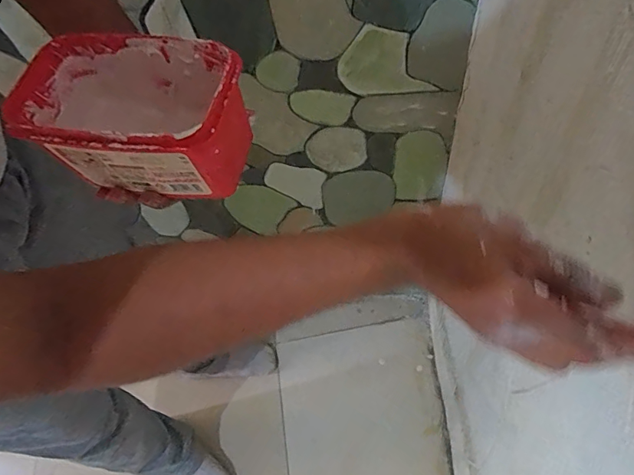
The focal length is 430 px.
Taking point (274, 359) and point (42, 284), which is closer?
point (42, 284)

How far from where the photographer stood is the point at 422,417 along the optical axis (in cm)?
107.4

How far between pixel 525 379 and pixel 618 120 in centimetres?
32.1

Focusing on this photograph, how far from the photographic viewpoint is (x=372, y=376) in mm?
1162

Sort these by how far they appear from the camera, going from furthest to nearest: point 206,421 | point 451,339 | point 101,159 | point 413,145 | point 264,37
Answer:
point 206,421 → point 451,339 → point 413,145 → point 264,37 → point 101,159

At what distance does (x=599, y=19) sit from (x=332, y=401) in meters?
1.061

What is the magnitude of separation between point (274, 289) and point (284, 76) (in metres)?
0.502

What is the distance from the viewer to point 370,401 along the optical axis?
113.9 cm

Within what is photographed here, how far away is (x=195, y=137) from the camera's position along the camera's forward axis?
29.3cm

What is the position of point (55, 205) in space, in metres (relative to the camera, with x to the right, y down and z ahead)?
(-0.319, -0.039, 0.561)

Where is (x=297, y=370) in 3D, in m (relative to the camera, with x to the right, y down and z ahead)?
(-0.052, 0.372, 1.214)

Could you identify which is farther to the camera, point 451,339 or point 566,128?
point 451,339

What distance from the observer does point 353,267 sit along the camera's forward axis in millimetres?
256

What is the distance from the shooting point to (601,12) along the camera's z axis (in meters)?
0.303

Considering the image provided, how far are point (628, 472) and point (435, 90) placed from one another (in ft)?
1.890

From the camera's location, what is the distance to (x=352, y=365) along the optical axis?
119.2 centimetres

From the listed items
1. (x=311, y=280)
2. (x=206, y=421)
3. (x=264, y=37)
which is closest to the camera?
(x=311, y=280)

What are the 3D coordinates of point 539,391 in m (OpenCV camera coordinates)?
(0.245, 0.169, 0.453)

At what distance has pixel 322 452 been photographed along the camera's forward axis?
1.102m

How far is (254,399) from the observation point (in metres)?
1.214

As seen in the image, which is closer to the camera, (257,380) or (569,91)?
(569,91)

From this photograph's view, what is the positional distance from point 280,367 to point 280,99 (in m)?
0.777
